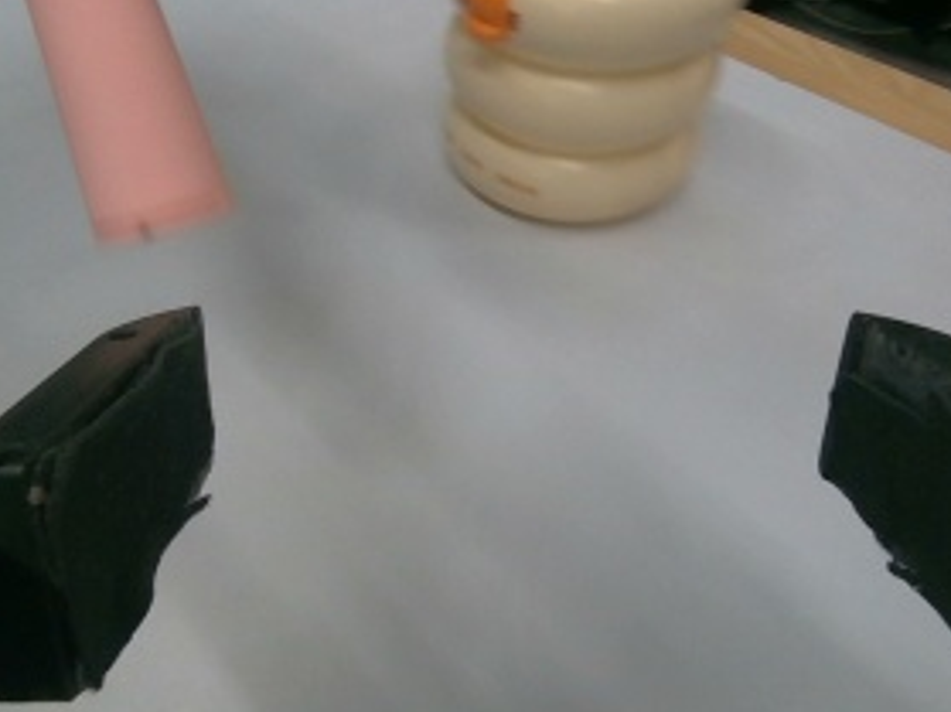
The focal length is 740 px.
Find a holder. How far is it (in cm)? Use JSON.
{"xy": [594, 45], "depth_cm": 22.9}
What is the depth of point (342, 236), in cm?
28.5
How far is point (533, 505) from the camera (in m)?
0.210
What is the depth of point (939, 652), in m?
0.184
